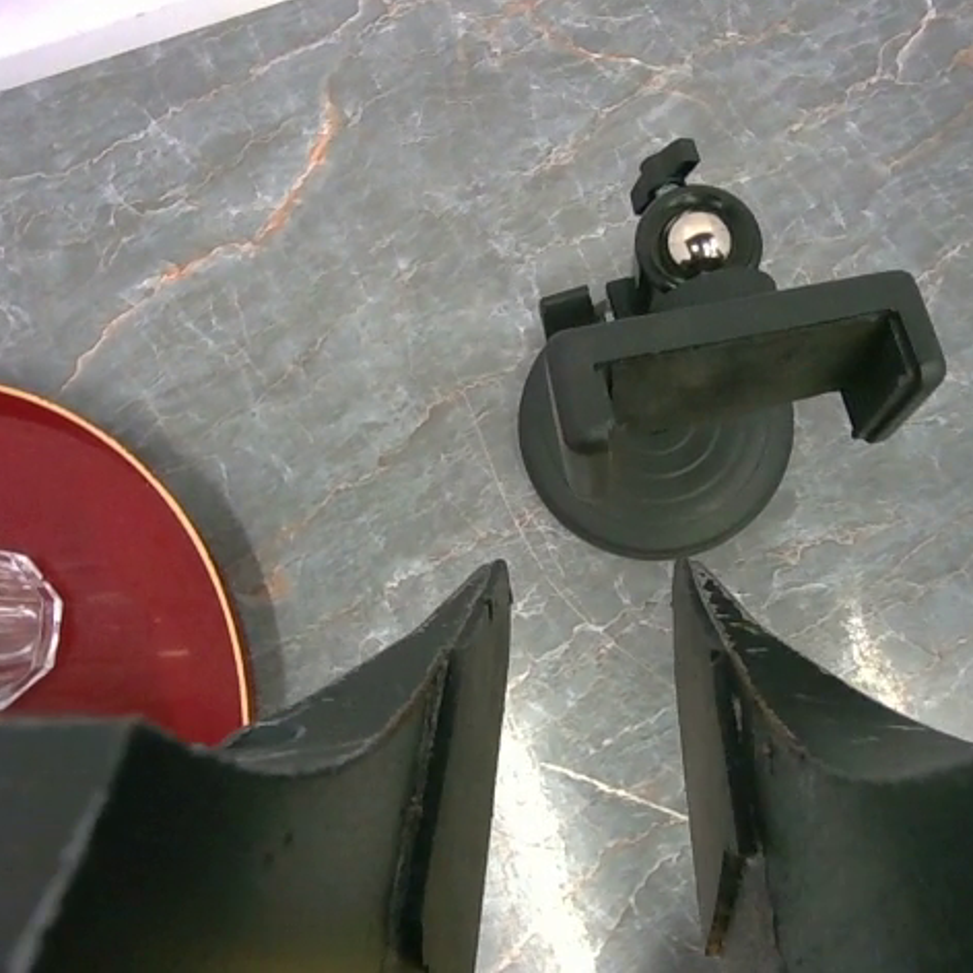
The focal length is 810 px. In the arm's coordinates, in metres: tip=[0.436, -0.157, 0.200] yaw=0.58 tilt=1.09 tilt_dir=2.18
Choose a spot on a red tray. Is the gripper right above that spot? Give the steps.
Red tray: pixel (27, 479)
Going straight down, the gripper lands at: (620, 623)
Offset right in the picture ≈ -0.251 m
Offset up in the picture ≈ 0.060 m
Picture right, in the arm's axes = (cos(yaw), sin(yaw)) = (cos(0.58), sin(0.58)) = (0.836, 0.548)
Picture up, in the arm's axes = (-sin(yaw), cos(yaw)) = (-0.548, 0.836)
Move = offset right × picture right + offset up × picture up = -0.251 × (0.836, 0.548) + 0.060 × (-0.548, 0.836) = (-0.243, -0.087) m
Target = tip + move = (0.436, -0.157) + (-0.243, -0.087) = (0.193, -0.244) m
Length of the move = √((-0.243)² + (-0.087)²) = 0.258 m
Lined up (within 0.02 m)? 0.258 ≥ 0.02, so no
